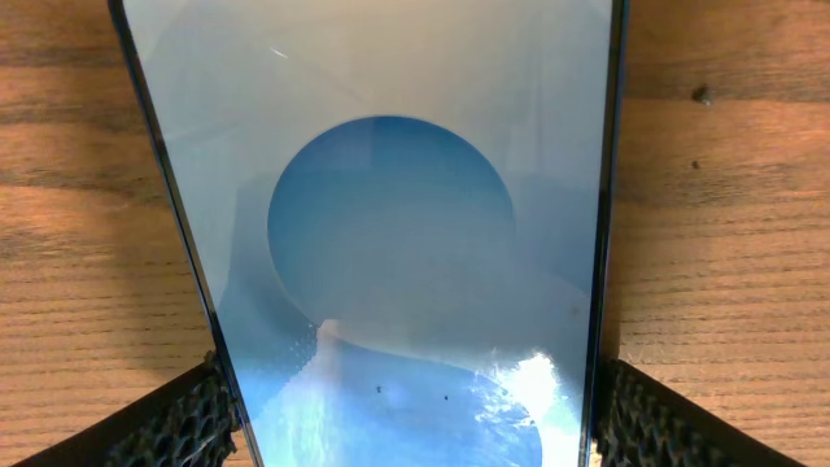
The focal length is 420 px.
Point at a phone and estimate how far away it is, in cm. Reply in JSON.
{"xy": [384, 131], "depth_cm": 7.5}
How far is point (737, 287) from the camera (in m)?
0.09
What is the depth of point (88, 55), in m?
0.07
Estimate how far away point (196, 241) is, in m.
0.08
